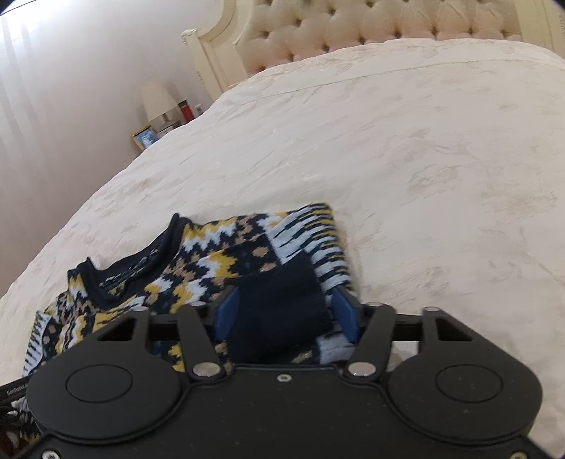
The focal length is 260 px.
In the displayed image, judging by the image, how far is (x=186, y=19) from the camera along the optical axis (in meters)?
1.010

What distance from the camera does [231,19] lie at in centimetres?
92.3

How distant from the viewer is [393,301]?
142mm

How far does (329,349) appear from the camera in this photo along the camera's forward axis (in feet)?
0.417

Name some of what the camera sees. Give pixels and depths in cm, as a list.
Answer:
- plain navy cuff [279,311]: 15.8 cm

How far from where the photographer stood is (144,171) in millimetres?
591

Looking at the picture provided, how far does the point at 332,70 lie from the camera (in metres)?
0.655

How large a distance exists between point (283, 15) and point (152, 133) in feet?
3.340

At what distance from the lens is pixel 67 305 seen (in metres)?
0.265

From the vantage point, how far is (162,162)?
585 millimetres

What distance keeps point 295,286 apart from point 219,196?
0.666ft

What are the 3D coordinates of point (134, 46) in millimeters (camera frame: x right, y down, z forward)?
(-984, -1223, 1175)

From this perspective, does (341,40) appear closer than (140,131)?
Yes

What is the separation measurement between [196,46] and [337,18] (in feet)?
2.359

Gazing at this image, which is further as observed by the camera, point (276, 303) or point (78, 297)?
point (78, 297)

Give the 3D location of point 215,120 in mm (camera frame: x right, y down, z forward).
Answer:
(-219, -361, 764)

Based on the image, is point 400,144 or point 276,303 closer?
point 276,303

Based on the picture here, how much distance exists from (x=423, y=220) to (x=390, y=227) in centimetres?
2.8
